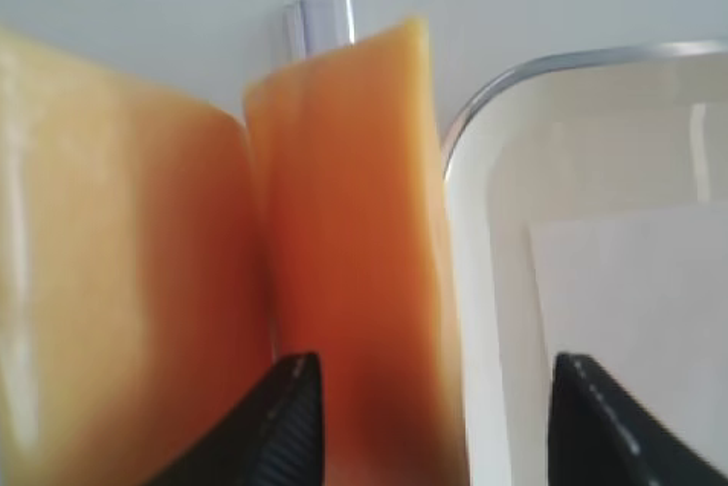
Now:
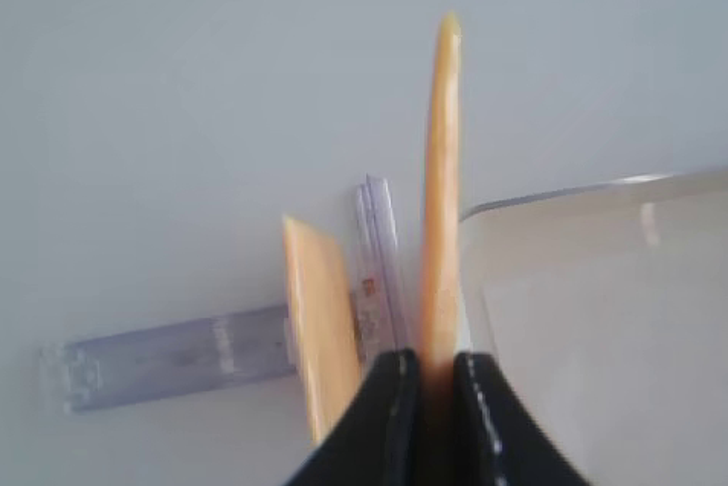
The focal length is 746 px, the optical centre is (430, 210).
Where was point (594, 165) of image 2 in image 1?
out of view
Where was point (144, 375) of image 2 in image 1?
out of view
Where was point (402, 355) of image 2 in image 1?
on the gripper
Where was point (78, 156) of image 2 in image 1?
out of view
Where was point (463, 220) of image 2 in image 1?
[503, 92]
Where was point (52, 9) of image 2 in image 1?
out of view
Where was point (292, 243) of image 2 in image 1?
out of view
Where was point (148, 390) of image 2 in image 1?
out of view
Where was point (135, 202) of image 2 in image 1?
out of view
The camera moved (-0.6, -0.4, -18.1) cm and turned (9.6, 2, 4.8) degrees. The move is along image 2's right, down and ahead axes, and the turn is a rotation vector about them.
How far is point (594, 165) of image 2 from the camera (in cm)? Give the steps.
In image 1: out of view, so can't triangulate
Depth ≈ 35.8 cm
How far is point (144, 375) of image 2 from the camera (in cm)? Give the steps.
In image 1: out of view, so can't triangulate
Depth ≈ 37.1 cm
